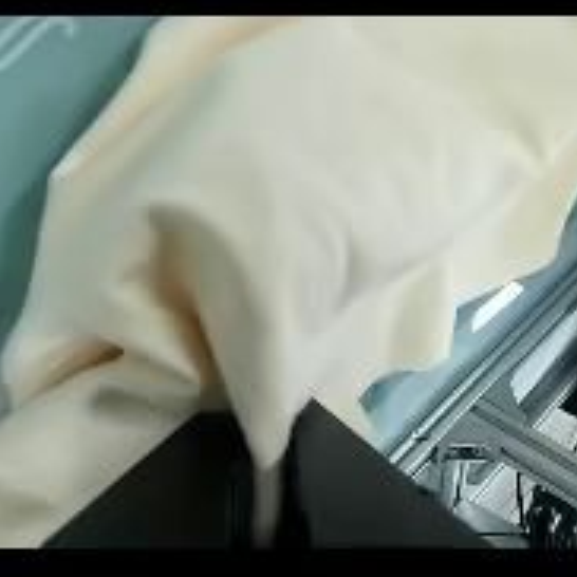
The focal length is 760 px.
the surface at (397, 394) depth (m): 0.403
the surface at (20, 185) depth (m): 0.183
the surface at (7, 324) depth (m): 0.198
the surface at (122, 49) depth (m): 0.187
